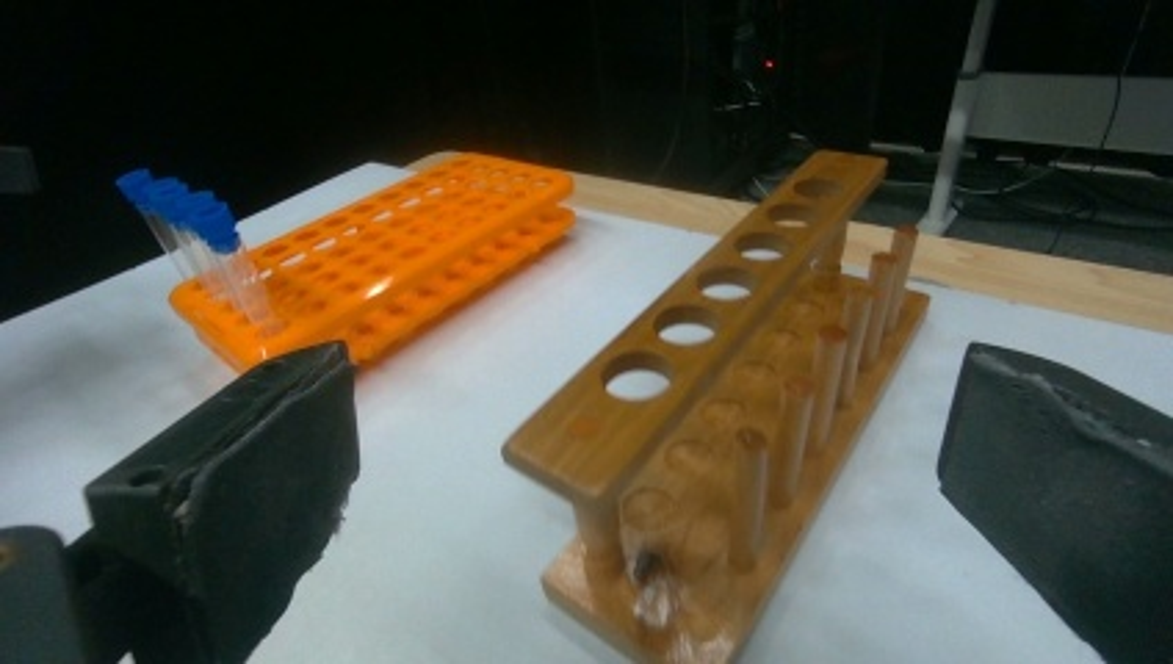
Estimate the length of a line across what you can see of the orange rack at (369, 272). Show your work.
True span ≈ 23.9 cm
Edge pixels: (214, 349), (571, 186)
Span in the image = √((571 - 214)² + (349 - 186)²) = 392 px
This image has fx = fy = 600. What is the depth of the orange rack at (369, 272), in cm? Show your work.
Depth = focal length × true span / span in the image = 600 × 23.9 / 392 = 36.6 cm
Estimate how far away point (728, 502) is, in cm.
22.8
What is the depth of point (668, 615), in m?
0.20
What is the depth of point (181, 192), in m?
0.29
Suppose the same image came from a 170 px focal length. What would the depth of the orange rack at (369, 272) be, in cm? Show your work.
Depth = focal length × true span / span in the image = 170 × 23.9 / 392 = 10.4 cm
